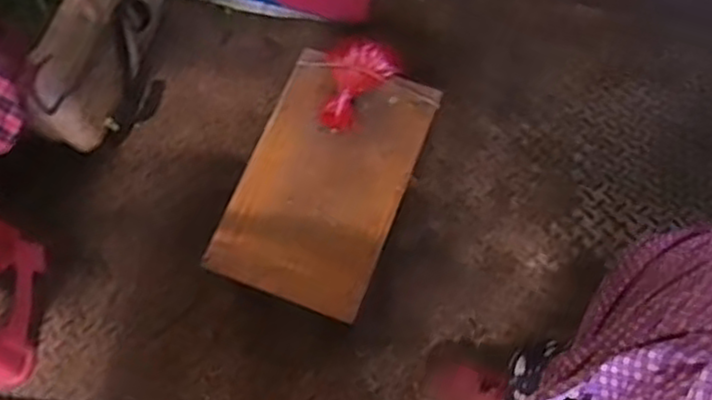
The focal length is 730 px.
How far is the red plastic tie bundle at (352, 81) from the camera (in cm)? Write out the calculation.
Edge pixels: (390, 47), (320, 122)
Real span ≈ 18.1 cm
Span in pixels = √((390 - 320)² + (122 - 47)²) = 103 px
Distance = focal length × real span / span in pixels = 730 × 18.1 / 103 = 128.3 cm
